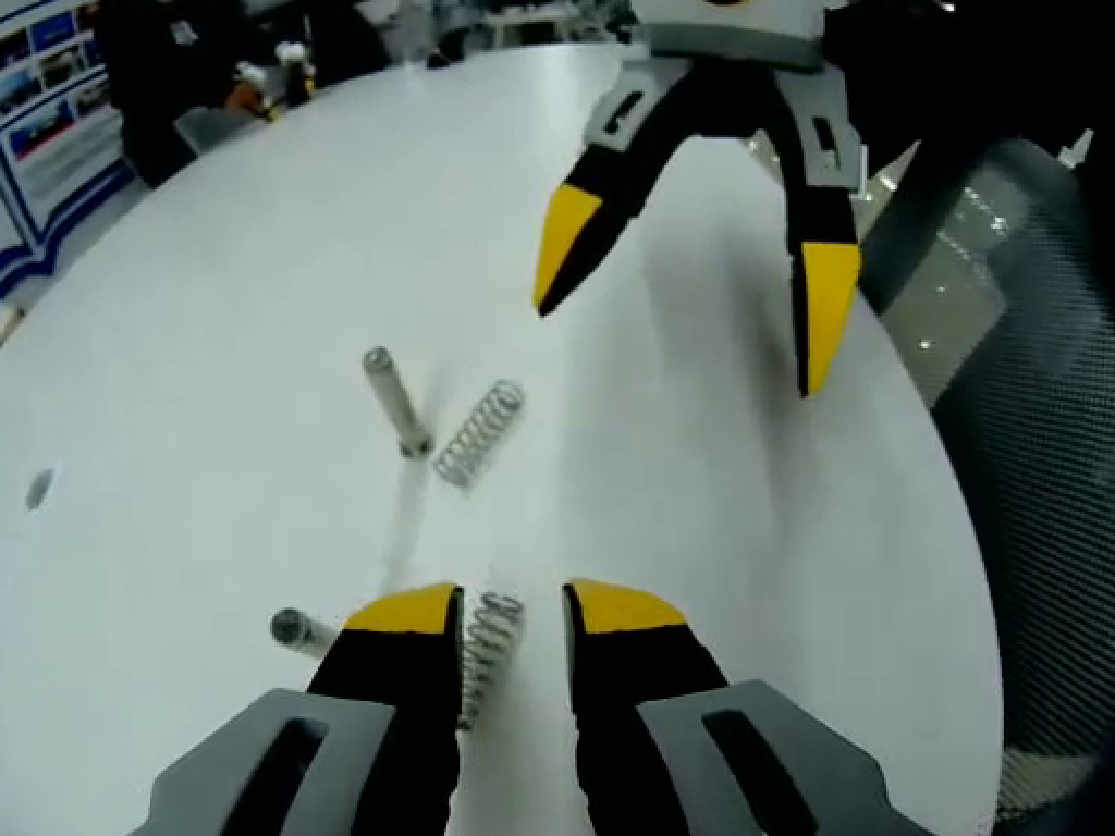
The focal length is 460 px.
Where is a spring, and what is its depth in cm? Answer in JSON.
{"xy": [460, 460], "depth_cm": 19.5}
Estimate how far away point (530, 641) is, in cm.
14.2
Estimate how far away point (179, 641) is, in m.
0.144
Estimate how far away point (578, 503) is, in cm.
17.8
